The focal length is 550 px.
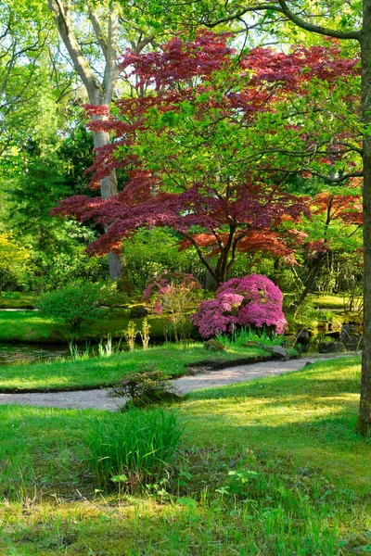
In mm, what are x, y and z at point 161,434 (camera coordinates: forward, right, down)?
(3688, -160, 1054)

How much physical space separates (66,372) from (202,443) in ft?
17.3

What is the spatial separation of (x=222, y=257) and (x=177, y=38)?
5.04 m

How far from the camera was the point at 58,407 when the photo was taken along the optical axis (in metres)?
6.89

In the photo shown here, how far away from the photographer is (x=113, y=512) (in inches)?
124

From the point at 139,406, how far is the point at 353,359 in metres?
4.34

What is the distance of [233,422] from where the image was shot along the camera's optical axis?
5258 mm

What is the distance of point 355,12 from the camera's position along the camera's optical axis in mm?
5883

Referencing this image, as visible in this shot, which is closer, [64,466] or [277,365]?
[64,466]

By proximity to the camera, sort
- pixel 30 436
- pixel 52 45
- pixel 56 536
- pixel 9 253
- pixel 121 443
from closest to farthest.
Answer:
pixel 56 536 < pixel 121 443 < pixel 30 436 < pixel 9 253 < pixel 52 45

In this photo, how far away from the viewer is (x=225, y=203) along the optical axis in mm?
11844

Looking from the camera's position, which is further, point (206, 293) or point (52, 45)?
point (52, 45)

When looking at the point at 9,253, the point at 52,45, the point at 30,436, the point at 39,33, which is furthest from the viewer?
the point at 52,45

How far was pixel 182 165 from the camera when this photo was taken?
631cm

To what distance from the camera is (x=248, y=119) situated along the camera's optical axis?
11195mm

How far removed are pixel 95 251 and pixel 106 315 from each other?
106 inches

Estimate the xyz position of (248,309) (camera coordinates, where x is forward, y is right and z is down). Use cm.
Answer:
(1190, 136, 68)

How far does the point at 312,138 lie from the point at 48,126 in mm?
15619

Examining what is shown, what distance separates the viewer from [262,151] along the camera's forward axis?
17.4ft

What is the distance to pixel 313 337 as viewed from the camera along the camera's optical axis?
14781 millimetres

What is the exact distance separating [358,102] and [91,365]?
5934 millimetres

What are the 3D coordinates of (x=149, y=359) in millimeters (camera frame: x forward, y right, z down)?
(9898, -647, 1470)

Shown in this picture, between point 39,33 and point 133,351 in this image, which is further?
point 39,33
